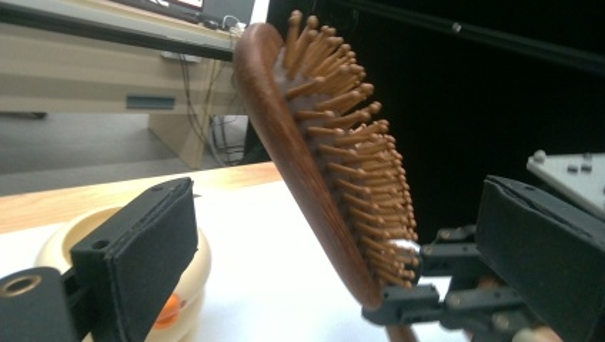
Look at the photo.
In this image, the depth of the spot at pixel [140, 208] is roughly 7.5 centimetres.
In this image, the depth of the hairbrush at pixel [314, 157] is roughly 11.0 centimetres.
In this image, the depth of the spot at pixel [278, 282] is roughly 34.1 centimetres.
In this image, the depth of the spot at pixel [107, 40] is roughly 88.4 centimetres.
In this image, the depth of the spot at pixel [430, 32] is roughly 112.1 centimetres.
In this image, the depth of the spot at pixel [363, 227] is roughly 12.3 centimetres.
